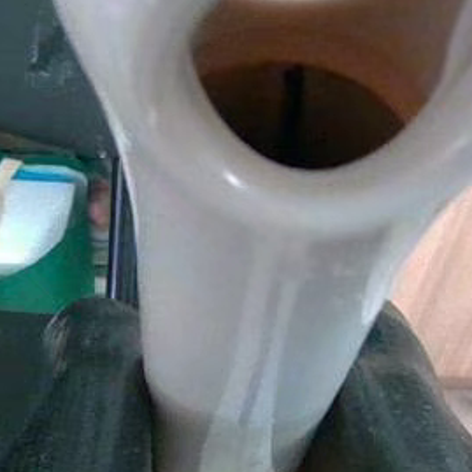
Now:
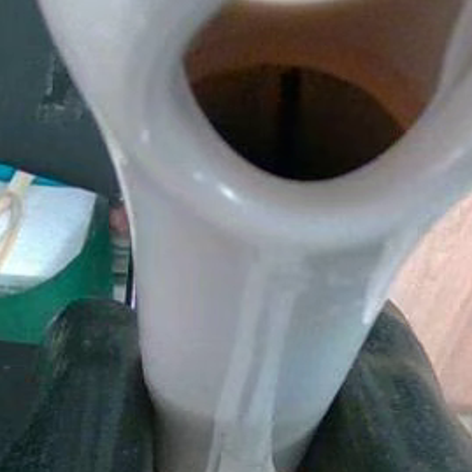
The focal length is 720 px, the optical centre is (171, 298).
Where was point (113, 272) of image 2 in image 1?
[94, 264]
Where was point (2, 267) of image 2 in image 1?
out of view
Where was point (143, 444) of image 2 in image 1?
on the gripper
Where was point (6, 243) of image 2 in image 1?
out of view
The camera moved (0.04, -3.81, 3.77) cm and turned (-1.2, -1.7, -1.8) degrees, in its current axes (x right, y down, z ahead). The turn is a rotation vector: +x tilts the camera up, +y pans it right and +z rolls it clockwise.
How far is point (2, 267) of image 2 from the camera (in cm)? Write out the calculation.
Same point in image 1: out of view, so can't triangulate
Estimated depth ≈ 79.8 cm
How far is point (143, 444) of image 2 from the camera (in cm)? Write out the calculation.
Same point in image 1: it moves with the camera, so can't triangulate
Estimated depth ≈ 7.1 cm
